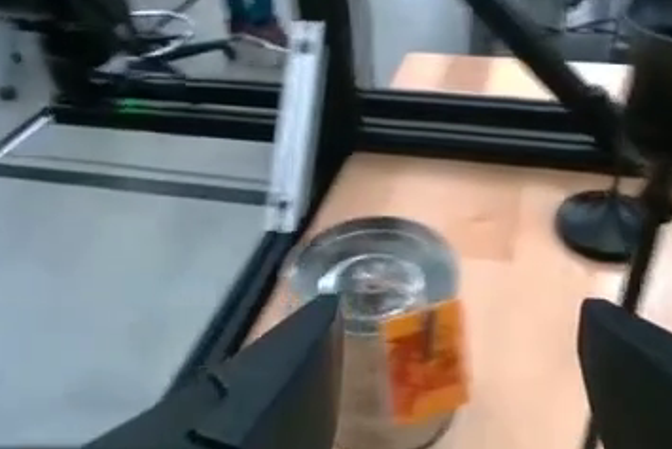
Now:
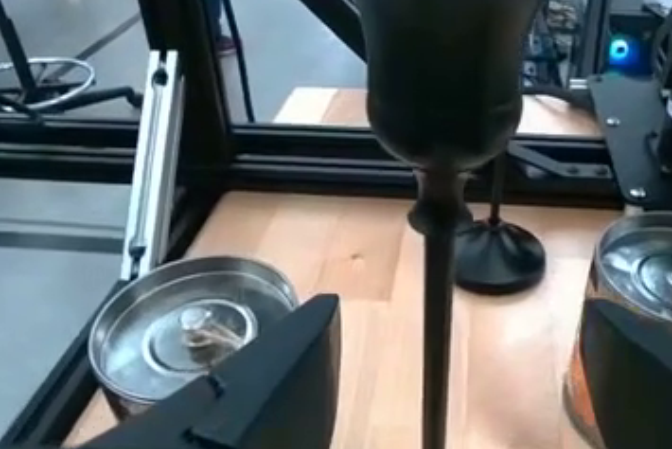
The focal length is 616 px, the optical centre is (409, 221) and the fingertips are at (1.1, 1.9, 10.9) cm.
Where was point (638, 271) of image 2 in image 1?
out of view
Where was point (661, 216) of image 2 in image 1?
out of view
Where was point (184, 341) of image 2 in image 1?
[360, 288]
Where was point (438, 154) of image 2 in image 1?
[664, 161]
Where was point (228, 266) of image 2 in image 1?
[388, 225]
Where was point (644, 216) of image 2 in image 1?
out of view
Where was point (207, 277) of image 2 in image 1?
[371, 234]
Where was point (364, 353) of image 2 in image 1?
[491, 309]
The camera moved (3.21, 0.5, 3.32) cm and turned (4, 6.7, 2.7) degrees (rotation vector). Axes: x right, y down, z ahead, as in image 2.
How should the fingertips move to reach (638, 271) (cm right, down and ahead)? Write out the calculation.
Same point in image 1: out of view, so can't triangulate
Depth: about 24.6 cm
Right of the camera = (x - centre x) * depth / focal length = (638 - 409) * 24.6 / 616 = 9.1 cm
Down from the camera = (y - centre y) * depth / focal length = (271 - 221) * 24.6 / 616 = 2.0 cm
From the fingertips = (right, down, depth) - fingertips = (9.1, 2.0, 24.6) - (1.1, 1.9, 10.9) = (8.0, 0.1, 13.7) cm
Between the fingers? no
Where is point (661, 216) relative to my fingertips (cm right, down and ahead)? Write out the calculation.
Same point in image 1: out of view, so can't triangulate
Depth: about 27.1 cm
Right of the camera = (x - centre x) * depth / focal length = (661 - 409) * 27.1 / 616 = 11.1 cm
Down from the camera = (y - centre y) * depth / focal length = (216 - 221) * 27.1 / 616 = -0.2 cm
From the fingertips = (right, down, depth) - fingertips = (11.1, -0.2, 27.1) - (1.1, 1.9, 10.9) = (10.0, -2.1, 16.2) cm
Between the fingers? no
